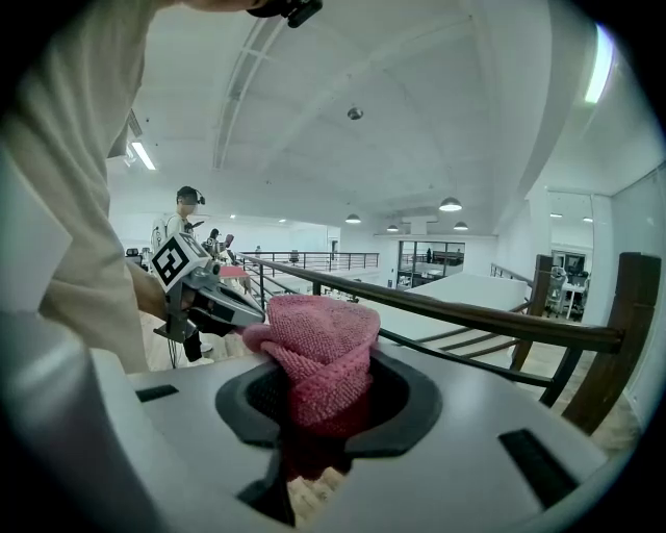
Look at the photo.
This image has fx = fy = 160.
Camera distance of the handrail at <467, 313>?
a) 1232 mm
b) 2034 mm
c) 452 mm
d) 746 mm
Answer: c
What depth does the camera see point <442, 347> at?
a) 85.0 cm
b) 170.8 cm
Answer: b
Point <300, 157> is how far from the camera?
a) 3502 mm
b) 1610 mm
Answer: a
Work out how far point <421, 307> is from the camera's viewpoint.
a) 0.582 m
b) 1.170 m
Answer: a
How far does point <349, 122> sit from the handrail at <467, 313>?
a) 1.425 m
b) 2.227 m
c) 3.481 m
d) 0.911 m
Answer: c
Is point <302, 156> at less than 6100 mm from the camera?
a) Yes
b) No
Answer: a
